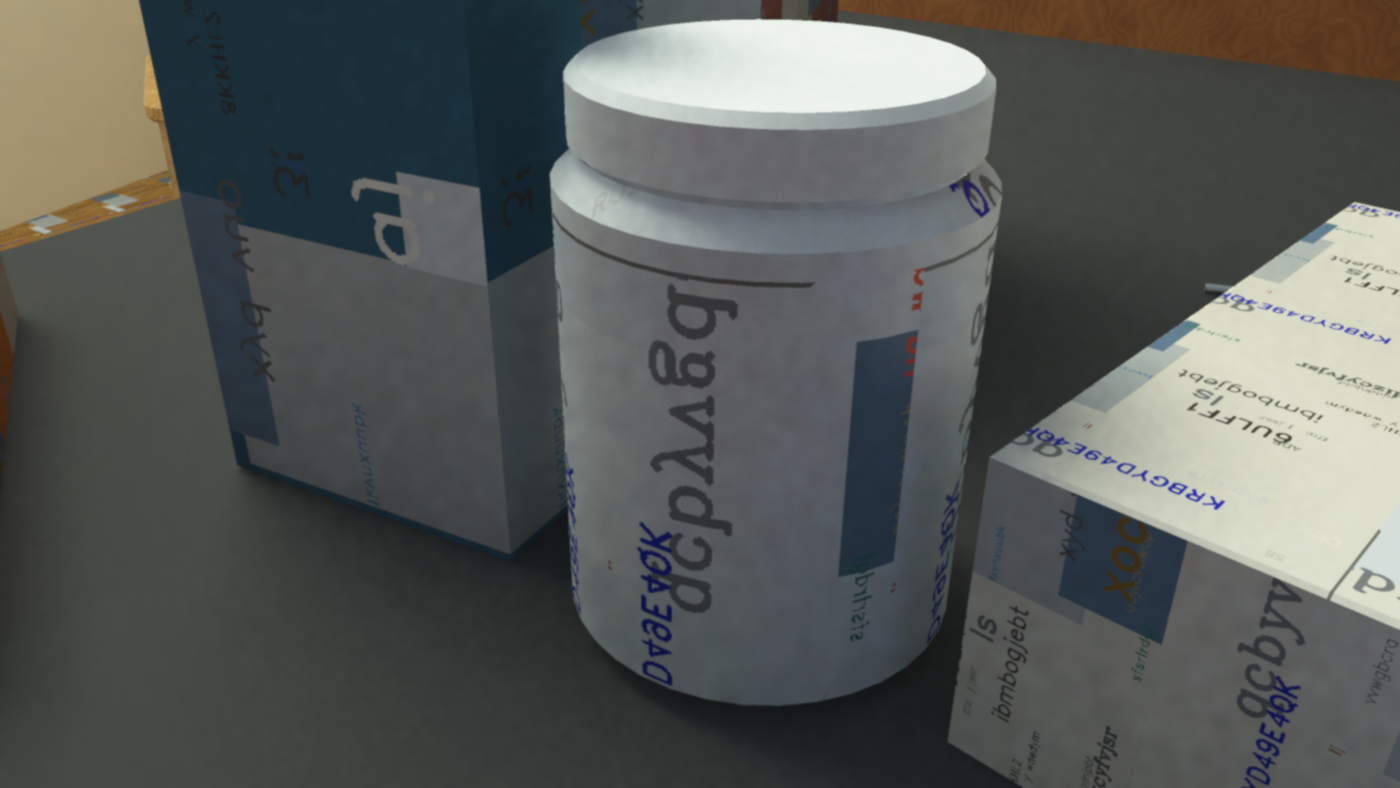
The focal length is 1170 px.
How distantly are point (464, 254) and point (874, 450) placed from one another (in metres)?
0.092

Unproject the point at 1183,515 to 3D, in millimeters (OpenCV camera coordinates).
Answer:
(71, 18, 173)

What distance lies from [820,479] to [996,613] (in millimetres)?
38

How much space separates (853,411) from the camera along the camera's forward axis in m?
0.191

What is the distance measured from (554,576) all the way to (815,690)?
0.234ft

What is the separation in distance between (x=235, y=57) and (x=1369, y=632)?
0.226 metres

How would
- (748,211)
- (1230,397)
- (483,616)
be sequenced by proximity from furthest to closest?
(483,616)
(1230,397)
(748,211)

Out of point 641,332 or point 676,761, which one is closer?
point 641,332

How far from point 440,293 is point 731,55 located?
7.9cm

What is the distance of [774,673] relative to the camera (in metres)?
0.215

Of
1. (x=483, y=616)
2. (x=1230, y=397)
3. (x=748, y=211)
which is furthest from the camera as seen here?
(x=483, y=616)

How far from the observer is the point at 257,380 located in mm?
282

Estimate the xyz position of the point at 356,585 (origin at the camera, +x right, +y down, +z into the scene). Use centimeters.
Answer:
(-7.6, 4.2, 25.9)

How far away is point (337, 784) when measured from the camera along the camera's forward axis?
20.8 centimetres

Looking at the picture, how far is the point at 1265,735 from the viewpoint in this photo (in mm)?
170

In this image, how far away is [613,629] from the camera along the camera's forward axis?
22.6cm

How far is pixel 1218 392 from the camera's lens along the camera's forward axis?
8.13 inches

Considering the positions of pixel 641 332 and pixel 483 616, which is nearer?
pixel 641 332

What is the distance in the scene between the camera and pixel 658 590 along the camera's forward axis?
21.3 cm

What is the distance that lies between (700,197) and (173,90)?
0.141 meters

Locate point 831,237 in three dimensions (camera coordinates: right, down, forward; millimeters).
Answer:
(20, -24, 177)

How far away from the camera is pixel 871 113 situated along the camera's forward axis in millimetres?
172
